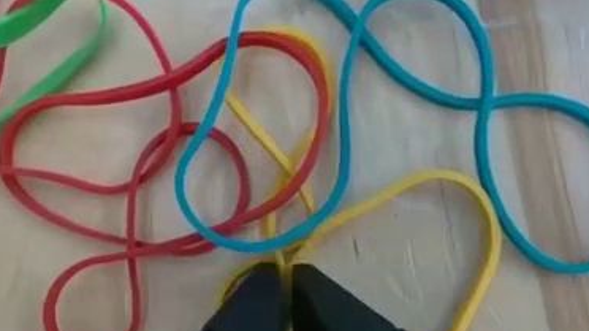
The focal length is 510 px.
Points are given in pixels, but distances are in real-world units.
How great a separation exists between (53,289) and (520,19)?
10.1 cm

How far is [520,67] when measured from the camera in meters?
0.10

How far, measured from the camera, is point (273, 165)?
0.328 ft

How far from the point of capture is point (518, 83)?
0.10m

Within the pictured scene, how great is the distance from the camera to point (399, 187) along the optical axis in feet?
0.32

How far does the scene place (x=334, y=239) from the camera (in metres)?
0.10

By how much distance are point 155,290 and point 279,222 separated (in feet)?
0.09

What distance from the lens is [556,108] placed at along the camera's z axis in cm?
9.6

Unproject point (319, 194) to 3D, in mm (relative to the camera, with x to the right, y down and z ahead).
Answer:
(4, 6, 98)

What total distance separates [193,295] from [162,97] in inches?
1.56

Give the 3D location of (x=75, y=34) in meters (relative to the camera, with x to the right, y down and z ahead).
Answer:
(-0.046, -0.028, 0.106)

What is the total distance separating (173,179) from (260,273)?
0.082ft

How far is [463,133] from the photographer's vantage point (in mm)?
98

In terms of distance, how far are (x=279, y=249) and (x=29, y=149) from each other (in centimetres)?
5.5

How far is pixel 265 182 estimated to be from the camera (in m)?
0.10

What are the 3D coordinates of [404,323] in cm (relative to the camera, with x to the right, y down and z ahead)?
(2.0, 2.8, 9.2)

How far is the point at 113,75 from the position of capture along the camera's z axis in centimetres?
10.4
